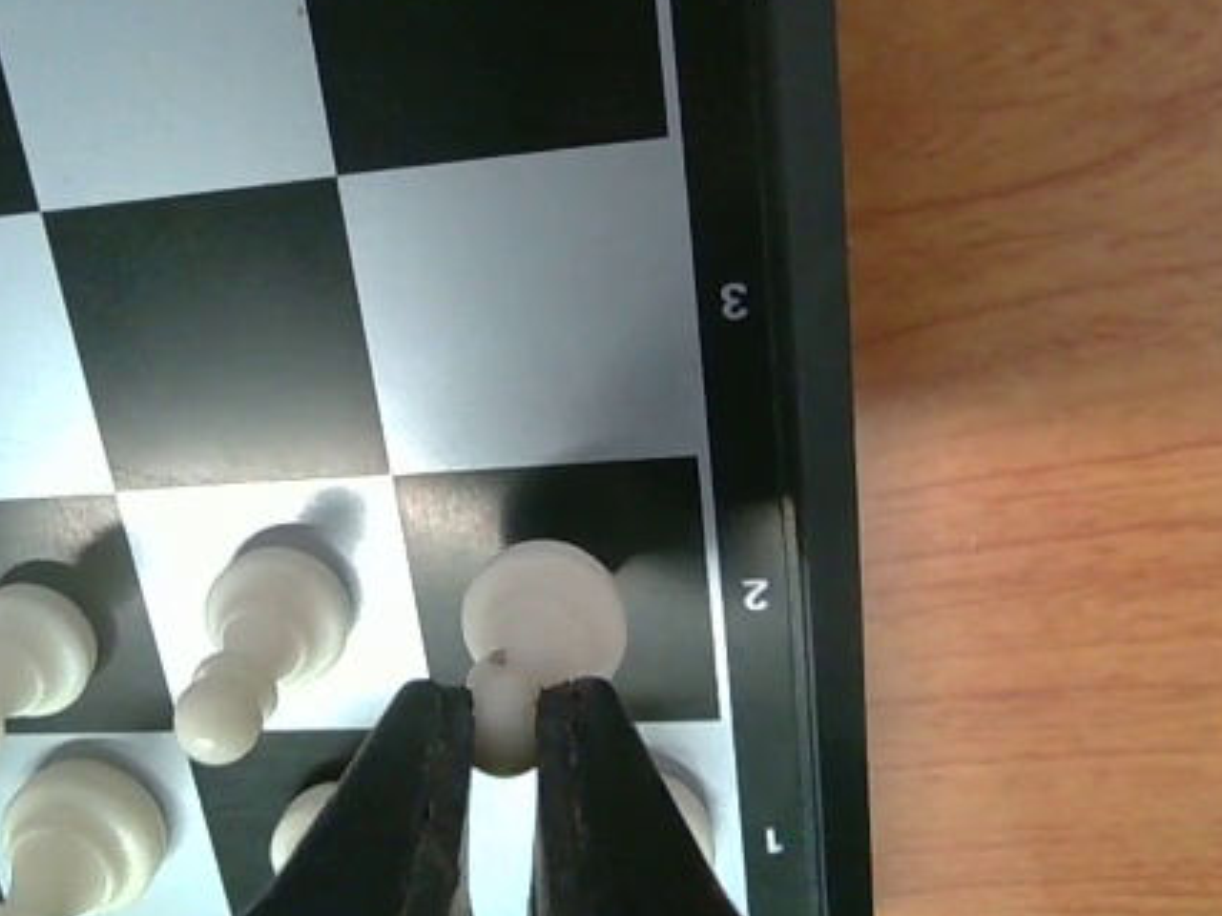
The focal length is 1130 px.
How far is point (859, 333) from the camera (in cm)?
12.1
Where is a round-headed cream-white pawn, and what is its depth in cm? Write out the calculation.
Pixel: (279, 605)
Edges: (174, 722), (328, 568)
Apparent size = √((328 − 174)² + (722 − 568)²) = 218 px
Real size ≈ 2.2 cm
Depth = focal length × real size / apparent size = 1130 × 2.2 / 218 = 11.4 cm
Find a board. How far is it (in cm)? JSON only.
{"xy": [190, 113], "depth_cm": 10.7}
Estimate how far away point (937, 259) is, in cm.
11.7
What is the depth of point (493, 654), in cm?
10.5
